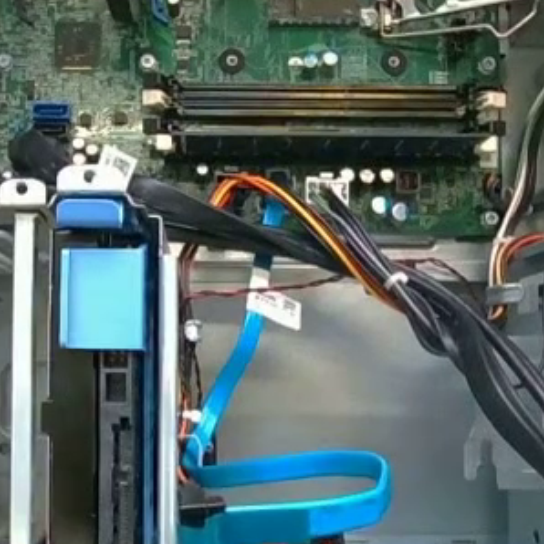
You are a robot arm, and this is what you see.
(1) Tell me which way the chip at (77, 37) should move sideways to be centred in the frame.
Solution: right
(2) Is a gripper opening of 1 cm wide enough to fit around the chip? Return a boolean.
Solution: false
